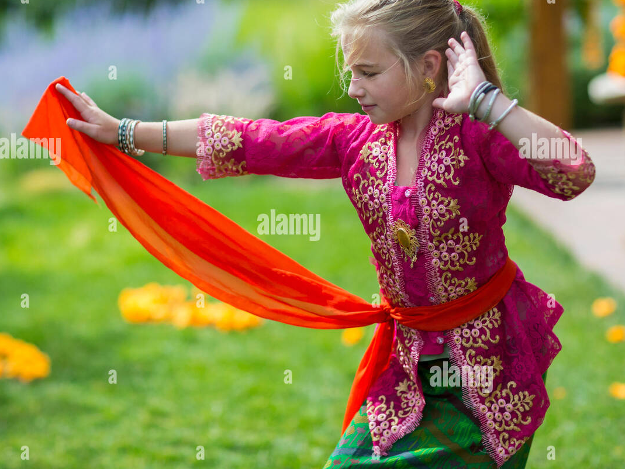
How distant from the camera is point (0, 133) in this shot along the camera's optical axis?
1306 centimetres

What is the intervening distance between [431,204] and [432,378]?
51 centimetres

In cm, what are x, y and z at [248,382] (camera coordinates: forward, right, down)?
(513, -37, 86)

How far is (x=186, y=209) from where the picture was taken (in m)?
2.90

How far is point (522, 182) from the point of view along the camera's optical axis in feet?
7.45

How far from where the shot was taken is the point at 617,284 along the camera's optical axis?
6.03 m

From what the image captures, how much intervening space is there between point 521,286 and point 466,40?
0.75m

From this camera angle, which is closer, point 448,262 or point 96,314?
point 448,262

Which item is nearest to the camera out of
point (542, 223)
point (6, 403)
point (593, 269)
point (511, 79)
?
point (6, 403)

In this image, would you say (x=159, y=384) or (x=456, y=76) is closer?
(x=456, y=76)

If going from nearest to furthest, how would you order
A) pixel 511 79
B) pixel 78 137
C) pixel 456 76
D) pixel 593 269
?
pixel 456 76 → pixel 78 137 → pixel 593 269 → pixel 511 79

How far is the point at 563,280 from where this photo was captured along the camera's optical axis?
6.43m

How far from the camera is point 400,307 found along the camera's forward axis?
2627 millimetres

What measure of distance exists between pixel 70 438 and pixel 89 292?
3.04m

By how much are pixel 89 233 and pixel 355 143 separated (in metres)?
7.04

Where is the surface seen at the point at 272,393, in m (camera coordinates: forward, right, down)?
(4.96, -0.22, 0.89)

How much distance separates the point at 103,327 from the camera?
6.35m

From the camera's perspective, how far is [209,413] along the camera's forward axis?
15.4 feet

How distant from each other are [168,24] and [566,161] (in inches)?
551

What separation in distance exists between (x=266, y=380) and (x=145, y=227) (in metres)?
2.42

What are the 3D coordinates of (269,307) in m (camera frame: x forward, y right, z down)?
(2.88, -0.14, 0.24)

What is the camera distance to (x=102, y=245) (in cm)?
874

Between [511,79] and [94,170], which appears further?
[511,79]
